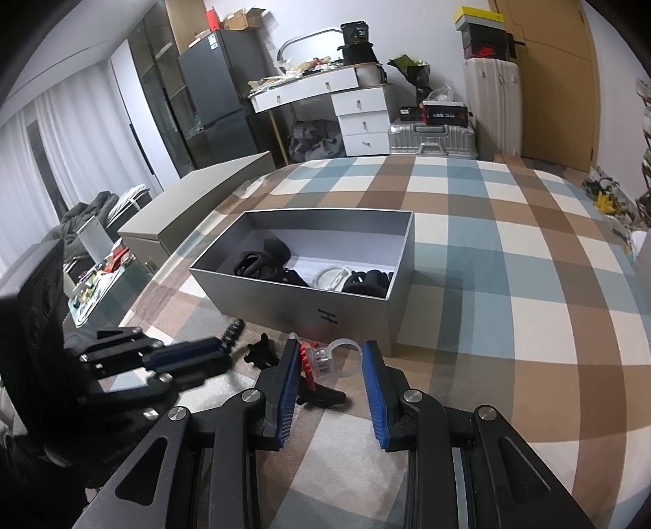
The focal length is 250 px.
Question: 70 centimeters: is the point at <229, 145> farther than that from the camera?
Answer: yes

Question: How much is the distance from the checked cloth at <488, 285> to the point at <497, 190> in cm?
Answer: 21.7 centimeters

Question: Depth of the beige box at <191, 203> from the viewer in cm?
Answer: 43.1 centimeters

